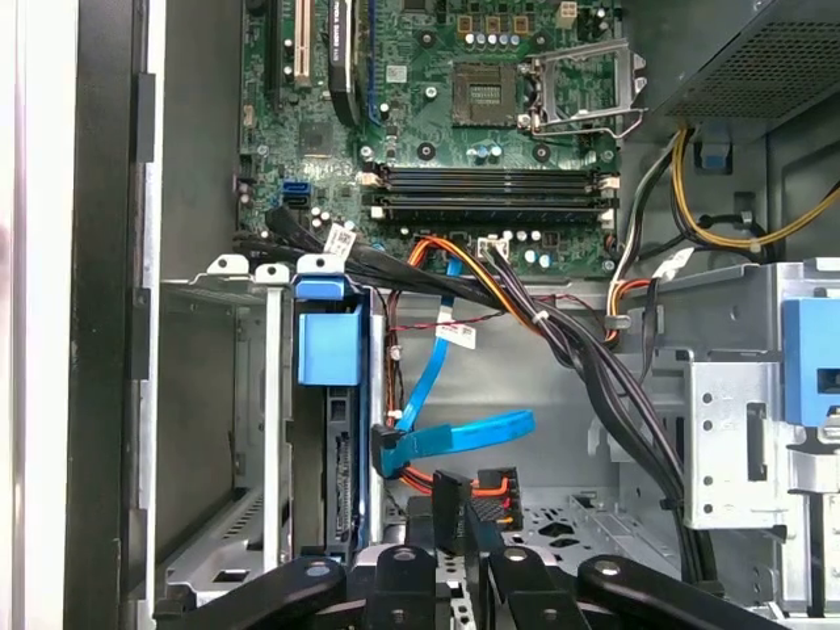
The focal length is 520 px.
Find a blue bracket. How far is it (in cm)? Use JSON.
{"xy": [809, 318], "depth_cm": 18.2}
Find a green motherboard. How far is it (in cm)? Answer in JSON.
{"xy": [441, 95], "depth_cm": 33.7}
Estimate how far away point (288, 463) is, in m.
0.196
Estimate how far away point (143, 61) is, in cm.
18.2
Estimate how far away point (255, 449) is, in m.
0.342
